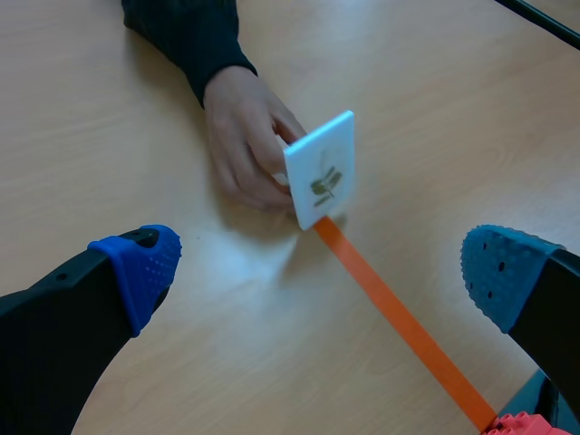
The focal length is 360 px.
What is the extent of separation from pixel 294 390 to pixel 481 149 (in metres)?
0.323

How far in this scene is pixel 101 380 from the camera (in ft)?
0.749

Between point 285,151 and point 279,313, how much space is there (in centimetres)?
11.9

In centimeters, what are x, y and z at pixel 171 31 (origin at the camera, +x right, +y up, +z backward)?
(-11.9, 19.1, -34.8)

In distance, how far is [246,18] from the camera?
46.2 centimetres

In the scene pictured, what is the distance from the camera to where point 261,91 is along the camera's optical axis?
11.91 inches

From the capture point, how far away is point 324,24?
1.565 feet

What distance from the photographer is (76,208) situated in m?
0.289

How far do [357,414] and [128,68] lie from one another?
398 mm

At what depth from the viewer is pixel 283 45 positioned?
1.446 ft

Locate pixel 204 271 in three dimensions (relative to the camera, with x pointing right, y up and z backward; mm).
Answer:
(-68, -36, -276)

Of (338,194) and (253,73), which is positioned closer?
(338,194)

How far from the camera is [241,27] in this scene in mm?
450

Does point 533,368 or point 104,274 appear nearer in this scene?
point 104,274

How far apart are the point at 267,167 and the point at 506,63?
0.419 metres

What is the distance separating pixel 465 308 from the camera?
289 mm

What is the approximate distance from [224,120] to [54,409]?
0.251 m

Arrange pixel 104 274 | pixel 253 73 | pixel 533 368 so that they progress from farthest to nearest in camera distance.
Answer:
pixel 253 73
pixel 533 368
pixel 104 274

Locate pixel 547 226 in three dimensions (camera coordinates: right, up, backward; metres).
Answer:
(0.250, -0.001, -0.346)

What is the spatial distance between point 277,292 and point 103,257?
20.1 centimetres

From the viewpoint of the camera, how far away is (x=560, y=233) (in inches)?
13.50

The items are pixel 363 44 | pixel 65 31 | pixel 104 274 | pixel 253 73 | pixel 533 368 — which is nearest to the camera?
pixel 104 274

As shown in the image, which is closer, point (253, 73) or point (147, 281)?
point (147, 281)
